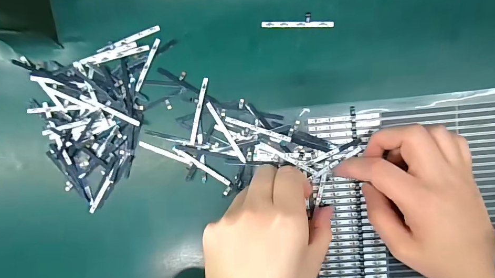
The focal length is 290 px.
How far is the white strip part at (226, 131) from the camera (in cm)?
25.4
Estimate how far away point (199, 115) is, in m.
0.253
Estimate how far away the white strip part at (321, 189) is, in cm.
25.5
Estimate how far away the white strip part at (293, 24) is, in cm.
24.4
